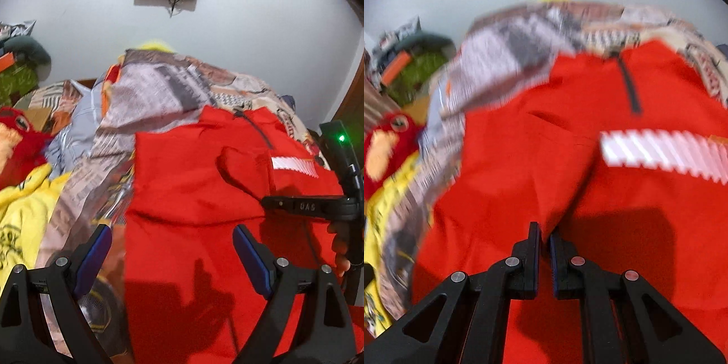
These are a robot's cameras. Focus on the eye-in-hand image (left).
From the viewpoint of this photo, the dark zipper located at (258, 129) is 367mm away.
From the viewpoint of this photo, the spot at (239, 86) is 542mm away.
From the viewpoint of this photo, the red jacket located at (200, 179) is 286mm away.
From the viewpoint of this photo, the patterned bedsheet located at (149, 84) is 361mm away.
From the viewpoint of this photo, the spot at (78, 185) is 269mm away.
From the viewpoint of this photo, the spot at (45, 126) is 415mm away.
